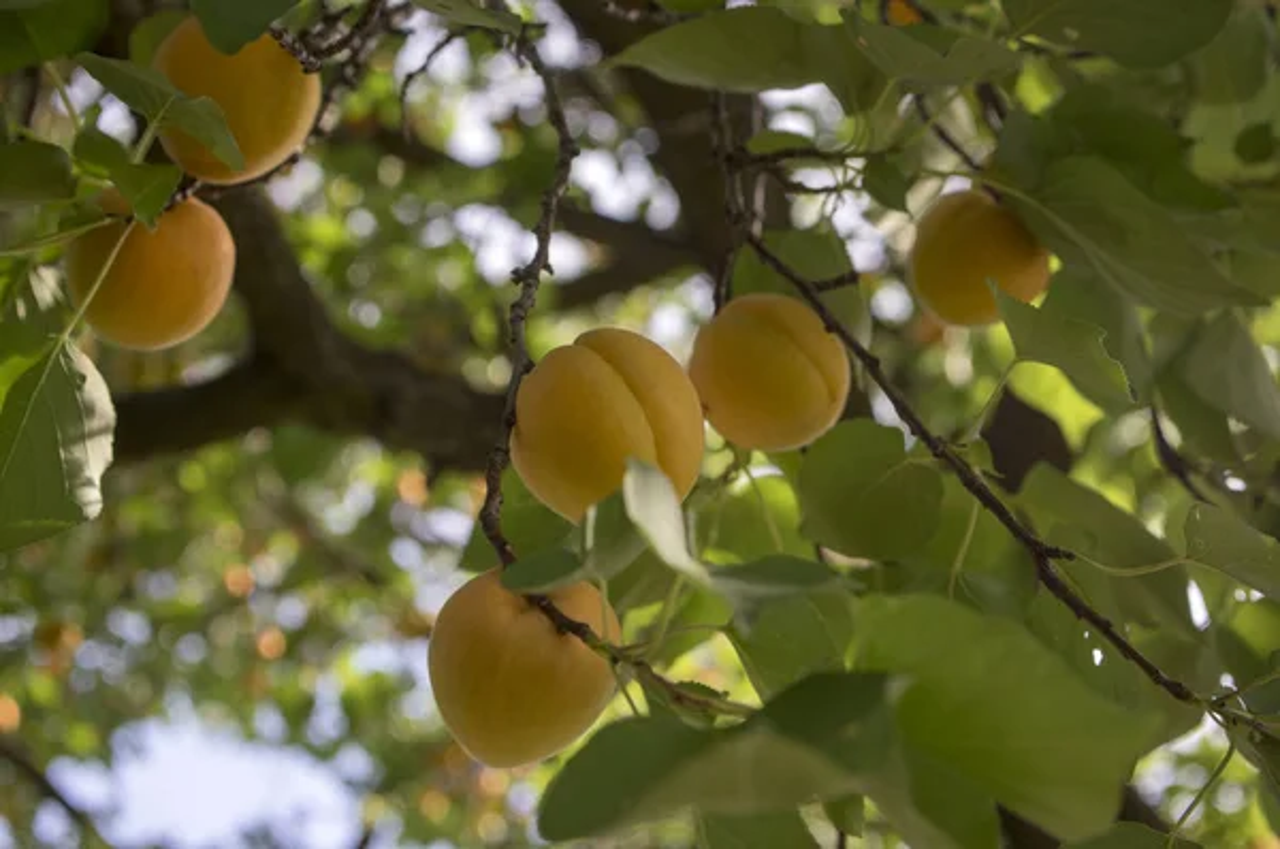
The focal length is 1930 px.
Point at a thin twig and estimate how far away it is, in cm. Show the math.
Location: (523, 306)
Edges: (498, 557), (536, 50)
Span in the image = sqrt((536 - 498)^2 + (557 - 50)^2) = 508 px
True span ≈ 13.5 cm
Distance from the camera = focal length * true span / span in the image = 1930 * 13.5 / 508 = 51.3 cm
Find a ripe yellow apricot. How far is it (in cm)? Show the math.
Location: (517, 670)
Edges: (432, 687), (619, 636)
Span in the image = sqrt((619 - 432)^2 + (687 - 636)^2) = 194 px
True span ≈ 4.8 cm
Distance from the camera = focal length * true span / span in the image = 1930 * 4.8 / 194 = 47.8 cm
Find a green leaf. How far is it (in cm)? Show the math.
Location: (726, 760)
Edges: (542, 803), (888, 722)
Span in the image = sqrt((888 - 542)^2 + (803 - 722)^2) = 355 px
True span ≈ 6.8 cm
Distance from the camera = focal length * true span / span in the image = 1930 * 6.8 / 355 = 37.0 cm
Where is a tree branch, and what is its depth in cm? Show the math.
Location: (978, 485)
Edges: (747, 237), (1191, 702)
Span in the image = sqrt((1191 - 747)^2 + (702 - 237)^2) = 643 px
True span ≈ 18.3 cm
Distance from the camera = focal length * true span / span in the image = 1930 * 18.3 / 643 = 54.9 cm
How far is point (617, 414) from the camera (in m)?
0.482
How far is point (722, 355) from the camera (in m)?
0.585
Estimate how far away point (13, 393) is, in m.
0.550
